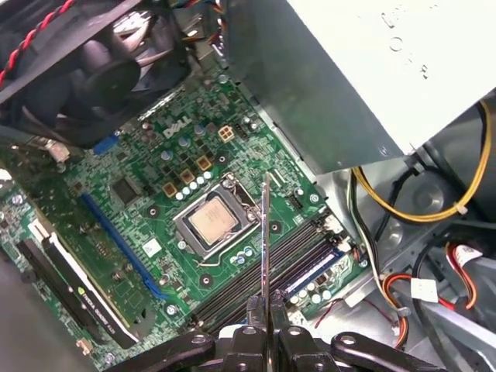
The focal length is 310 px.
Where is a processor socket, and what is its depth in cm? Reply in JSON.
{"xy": [225, 215], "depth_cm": 26.2}
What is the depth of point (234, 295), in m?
0.262
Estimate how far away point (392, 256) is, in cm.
28.4
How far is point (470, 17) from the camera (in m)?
0.133
